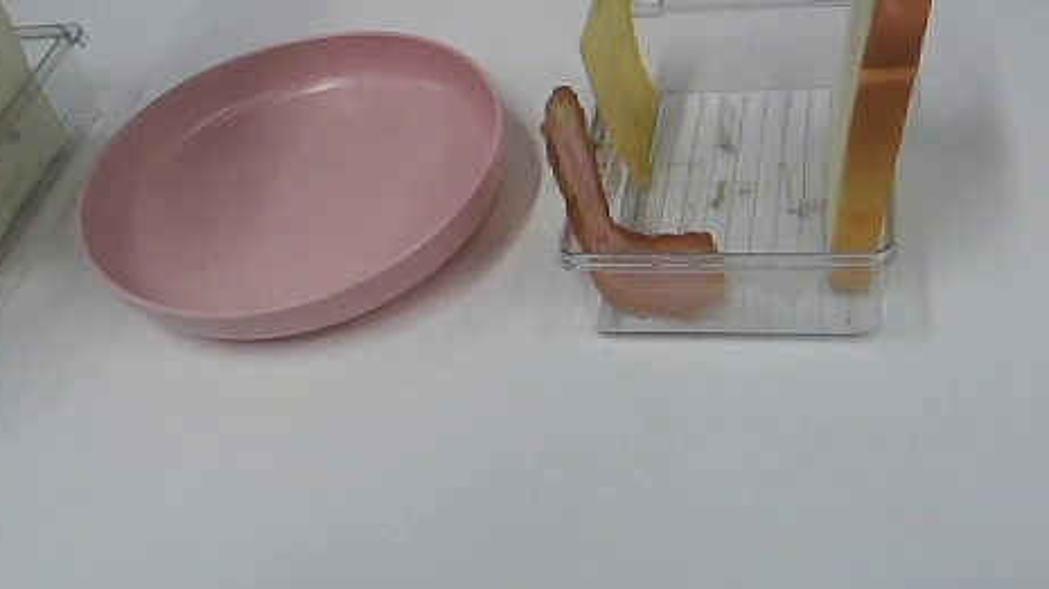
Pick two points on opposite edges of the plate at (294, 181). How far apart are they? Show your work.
True size: about 19.8 cm
Edges: (90, 257), (503, 119)
Size in pixels = sqrt((503 - 90)^2 + (257 - 119)^2) = 435 px
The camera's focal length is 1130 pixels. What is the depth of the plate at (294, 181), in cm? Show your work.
Distance from the camera = focal length * true size / size in pixels = 1130 * 19.8 / 435 = 51.4 cm
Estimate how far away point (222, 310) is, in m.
0.51
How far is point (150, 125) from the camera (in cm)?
58.5
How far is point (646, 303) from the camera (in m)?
0.47
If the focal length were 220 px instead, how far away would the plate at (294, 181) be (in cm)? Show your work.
Distance from the camera = focal length * true size / size in pixels = 220 * 19.8 / 435 = 10.0 cm
